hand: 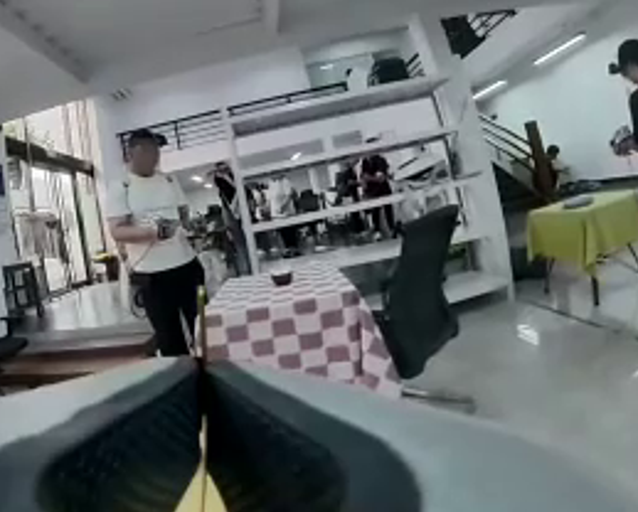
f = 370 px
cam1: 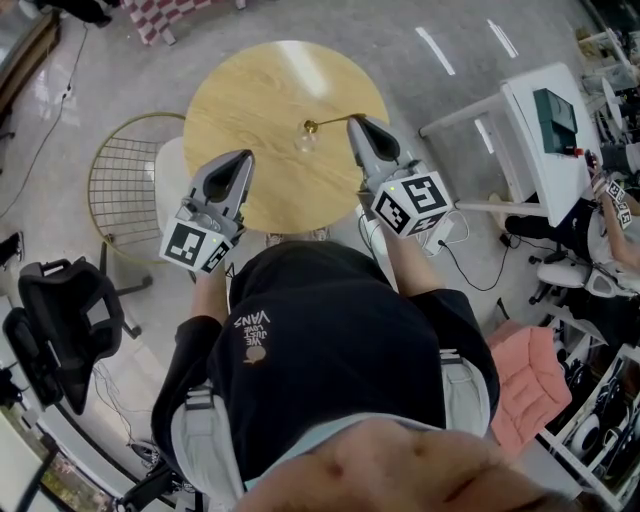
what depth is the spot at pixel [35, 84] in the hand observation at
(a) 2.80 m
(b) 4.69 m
(a)
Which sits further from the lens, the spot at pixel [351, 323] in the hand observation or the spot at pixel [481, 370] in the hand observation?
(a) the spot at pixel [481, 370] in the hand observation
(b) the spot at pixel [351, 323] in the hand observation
(a)
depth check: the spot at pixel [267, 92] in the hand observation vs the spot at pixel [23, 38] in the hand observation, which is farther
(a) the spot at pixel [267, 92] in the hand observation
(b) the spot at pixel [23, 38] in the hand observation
(a)
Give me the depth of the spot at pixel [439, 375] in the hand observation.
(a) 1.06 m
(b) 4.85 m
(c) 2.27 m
(c)
